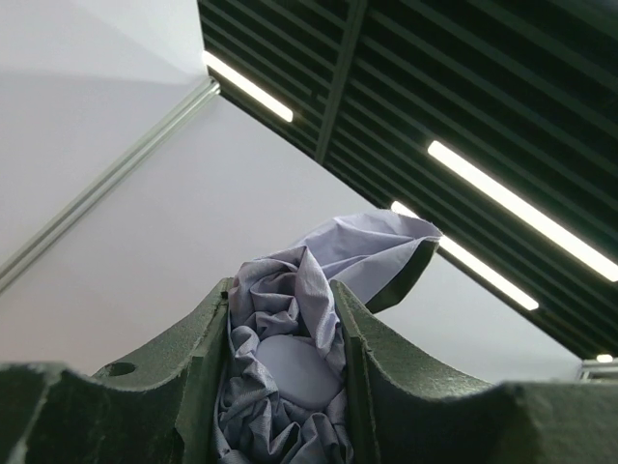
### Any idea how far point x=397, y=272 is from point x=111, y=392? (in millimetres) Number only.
145

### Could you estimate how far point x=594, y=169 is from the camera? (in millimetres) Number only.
1747

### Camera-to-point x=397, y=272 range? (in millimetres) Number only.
175

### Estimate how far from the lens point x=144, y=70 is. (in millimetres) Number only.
749

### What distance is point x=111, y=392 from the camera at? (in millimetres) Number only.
42

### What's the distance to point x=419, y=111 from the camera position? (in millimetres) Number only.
2087

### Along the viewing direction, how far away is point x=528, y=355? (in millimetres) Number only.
851

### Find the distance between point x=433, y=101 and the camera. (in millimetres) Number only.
1971

